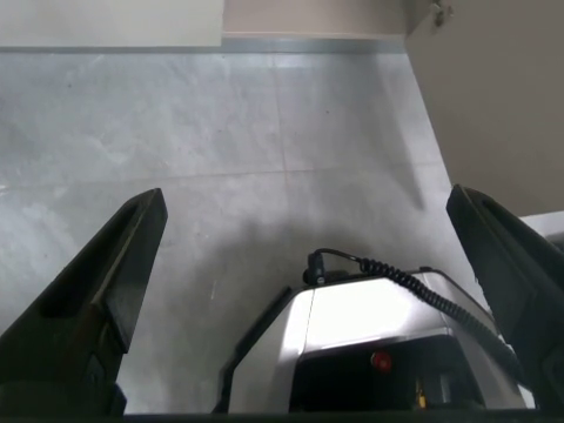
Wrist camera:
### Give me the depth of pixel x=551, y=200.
That's 21.8 in.

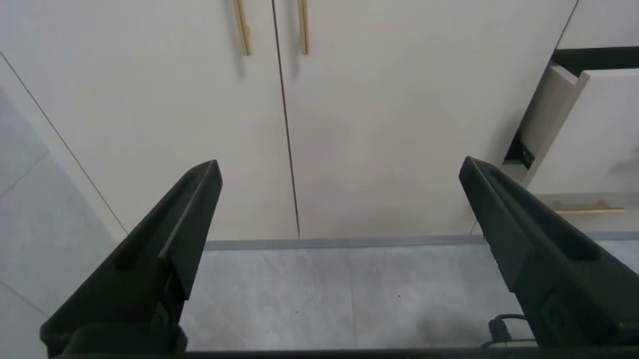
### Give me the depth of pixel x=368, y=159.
That's 23.0 in.

